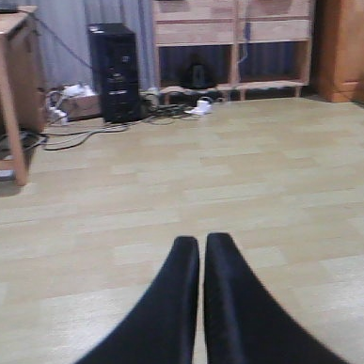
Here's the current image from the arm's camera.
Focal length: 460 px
### As seen in the photo, which lies farther from the camera: the black computer tower @ (114, 71) or pixel (136, 237)?
The black computer tower @ (114, 71)

### Estimate depth: pixel (225, 18).
3.23 m

### Could you estimate how far pixel (95, 321) is from the camera?
1.44 m

### At what distance from the camera does the shelf @ (236, 21) appear?
3.24 m

